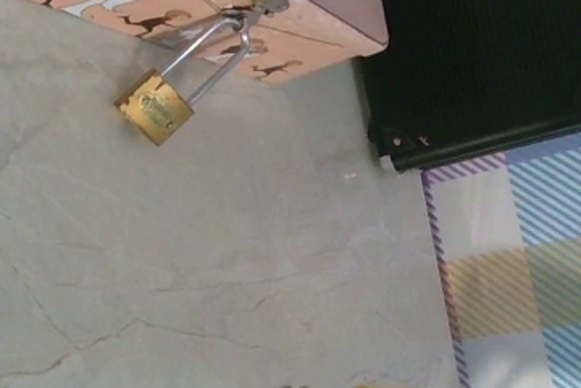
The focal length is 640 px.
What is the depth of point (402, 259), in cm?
57.4
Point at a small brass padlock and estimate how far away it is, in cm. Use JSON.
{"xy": [152, 104], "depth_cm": 30.4}
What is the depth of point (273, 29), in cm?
34.4
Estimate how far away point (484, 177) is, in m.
0.691
